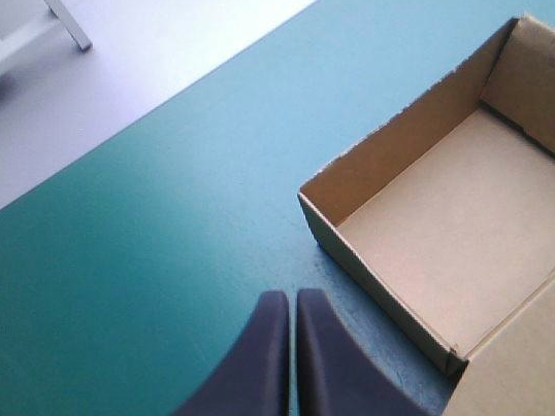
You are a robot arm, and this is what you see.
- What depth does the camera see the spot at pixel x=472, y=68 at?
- 0.480 m
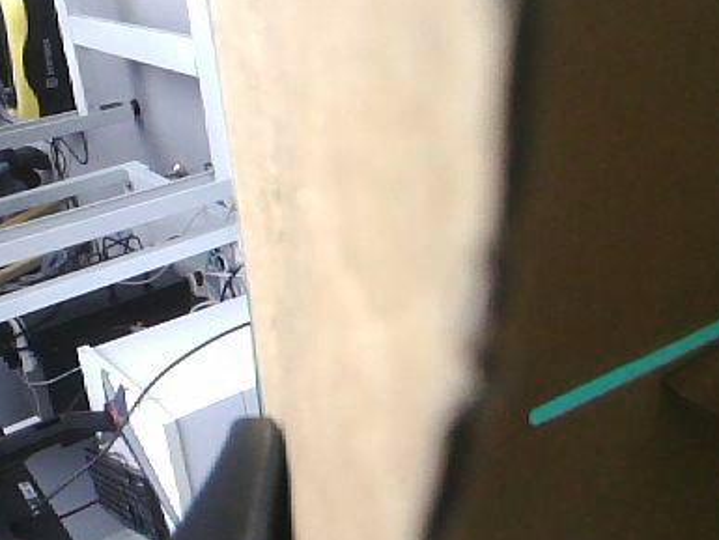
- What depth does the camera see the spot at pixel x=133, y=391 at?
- 1.698 m
